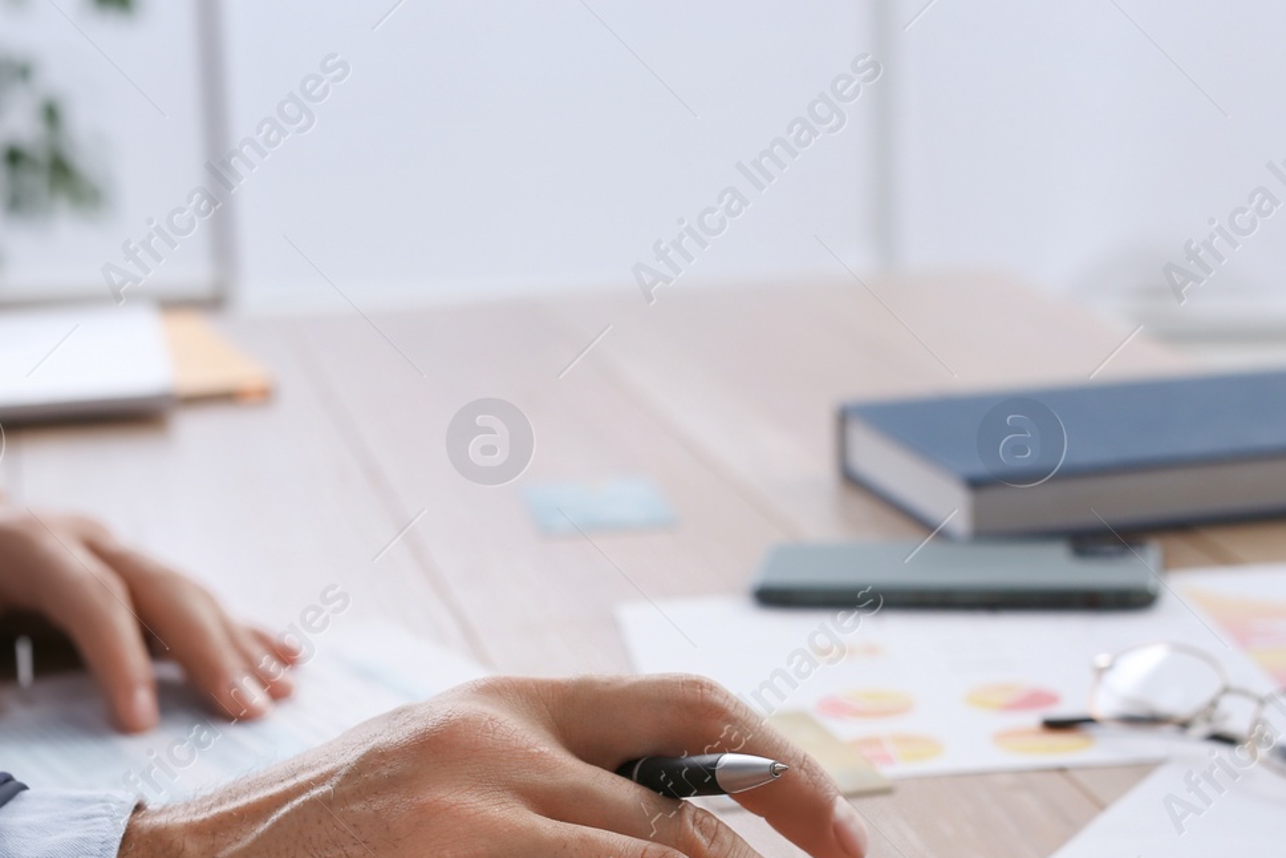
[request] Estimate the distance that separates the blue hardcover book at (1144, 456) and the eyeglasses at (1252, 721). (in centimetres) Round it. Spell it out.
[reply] twenty centimetres
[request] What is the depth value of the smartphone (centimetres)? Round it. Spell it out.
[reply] ninety-seven centimetres
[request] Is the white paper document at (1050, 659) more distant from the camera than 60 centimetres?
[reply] yes
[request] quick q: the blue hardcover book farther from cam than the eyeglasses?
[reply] yes
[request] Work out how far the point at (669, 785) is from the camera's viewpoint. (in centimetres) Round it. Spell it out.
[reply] sixty-nine centimetres
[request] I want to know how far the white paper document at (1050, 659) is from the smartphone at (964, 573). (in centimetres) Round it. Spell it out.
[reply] seven centimetres
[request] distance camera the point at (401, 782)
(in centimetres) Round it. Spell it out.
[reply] sixty-eight centimetres
